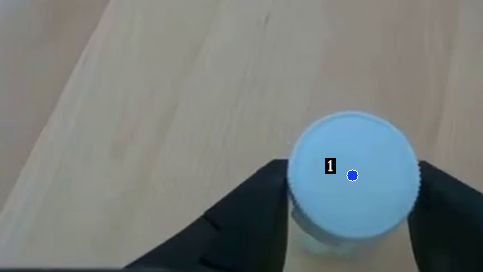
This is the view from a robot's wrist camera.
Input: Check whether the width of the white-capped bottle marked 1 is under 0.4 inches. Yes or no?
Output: no
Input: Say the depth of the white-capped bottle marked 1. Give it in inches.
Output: 3.7 inches
